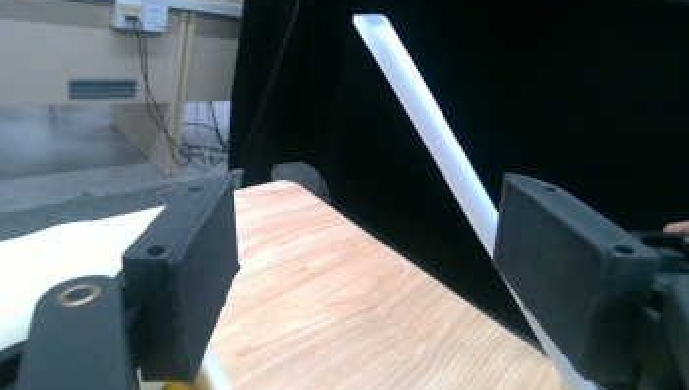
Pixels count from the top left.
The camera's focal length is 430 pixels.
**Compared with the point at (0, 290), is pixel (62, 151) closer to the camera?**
No.

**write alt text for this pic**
Two dark gripper jaws are open above a wood-grain tabletop, with a black curtain behind.

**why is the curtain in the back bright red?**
It's not red, it's black.

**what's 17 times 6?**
17 times 6 is 102.

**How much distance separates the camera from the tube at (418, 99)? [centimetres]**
16.8

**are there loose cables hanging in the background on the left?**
Yes, some cables hang down by the desk at the back left.

